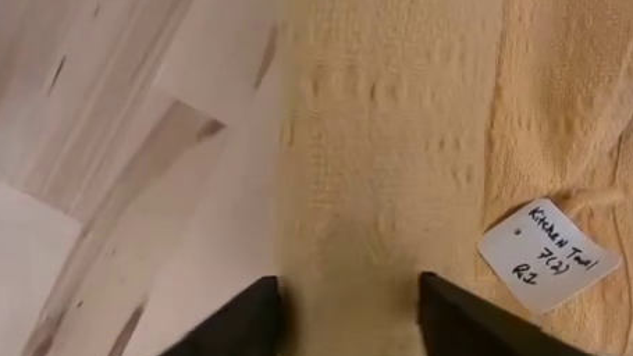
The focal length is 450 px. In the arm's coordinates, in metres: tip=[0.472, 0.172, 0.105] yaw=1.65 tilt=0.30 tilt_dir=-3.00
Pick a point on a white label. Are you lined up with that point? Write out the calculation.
White label: pixel (548, 262)
Going straight down, the gripper lands at: (331, 251)
Gap right in the image: about 0.090 m
Gap up in the image: about -0.001 m
Image right, in the arm's axes = (cos(yaw), sin(yaw)) = (cos(1.65), sin(1.65)) = (-0.079, 0.997)
Image up, in the arm's axes = (-sin(yaw), cos(yaw)) = (-0.997, -0.079)
Move = gap right * image right + gap up * image up = 0.090 * (-0.079, 0.997) + (-0.001) * (-0.997, -0.079) = (-0.006, 0.090) m
Target = tip + move = (0.472, 0.172) + (-0.006, 0.090) = (0.466, 0.262) m
Distance to move = sqrt((-0.006)^2 + 0.090^2) = 0.090 m
Lined up (within 0.02 m)? 0.090 >= 0.02, so no
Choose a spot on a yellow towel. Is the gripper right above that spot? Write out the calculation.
Yellow towel: pixel (505, 92)
Going straight down, the gripper lands at: (331, 251)
Gap right in the image: about 0.070 m
Gap up in the image: about 0.069 m
Image right, in the arm's axes = (cos(yaw), sin(yaw)) = (cos(1.65), sin(1.65)) = (-0.079, 0.997)
Image up, in the arm's axes = (-sin(yaw), cos(yaw)) = (-0.997, -0.079)
Move = gap right * image right + gap up * image up = 0.070 * (-0.079, 0.997) + 0.069 * (-0.997, -0.079) = (-0.074, 0.064) m
Target = tip + move = (0.472, 0.172) + (-0.074, 0.064) = (0.398, 0.236) m
Distance to move = sqrt((-0.074)^2 + 0.064^2) = 0.098 m
Lined up (within 0.02 m)? 0.098 >= 0.02, so no
